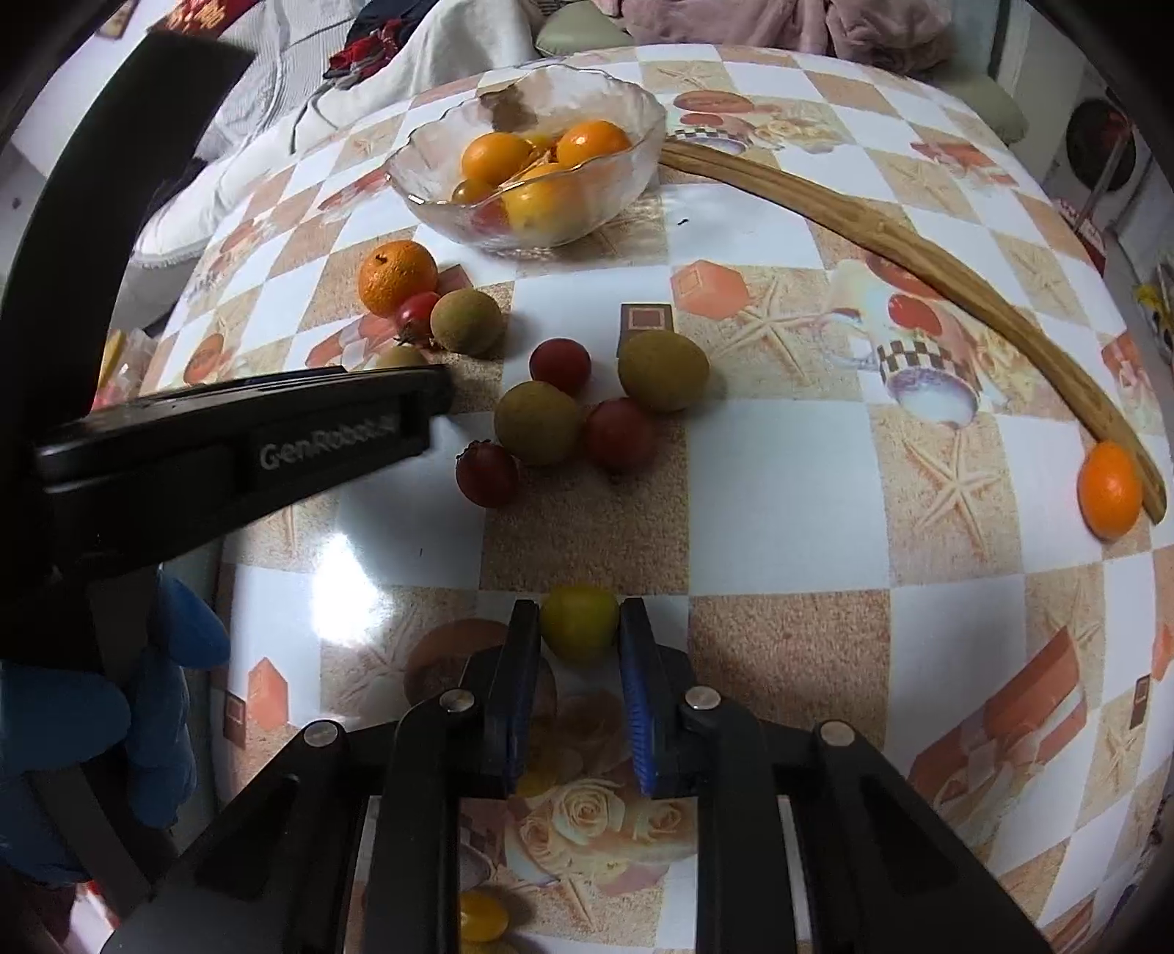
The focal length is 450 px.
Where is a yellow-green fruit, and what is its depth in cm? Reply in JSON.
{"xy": [580, 622], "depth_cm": 11.6}
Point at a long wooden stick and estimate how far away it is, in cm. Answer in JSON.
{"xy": [918, 243], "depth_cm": 13.3}
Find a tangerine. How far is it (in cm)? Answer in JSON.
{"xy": [397, 276], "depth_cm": 16.0}
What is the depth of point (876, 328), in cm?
13.7
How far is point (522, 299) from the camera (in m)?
0.171
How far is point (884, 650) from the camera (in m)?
0.109
